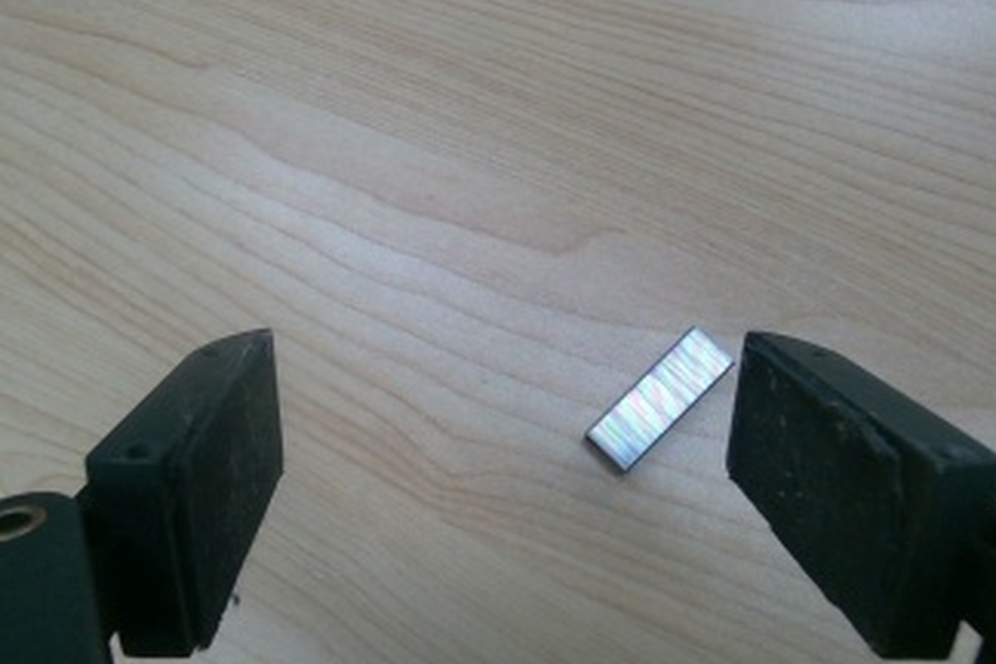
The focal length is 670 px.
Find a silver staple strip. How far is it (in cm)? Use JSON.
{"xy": [696, 364], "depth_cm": 15.3}
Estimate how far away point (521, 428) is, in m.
0.162
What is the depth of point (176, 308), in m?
0.185
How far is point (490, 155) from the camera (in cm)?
18.3
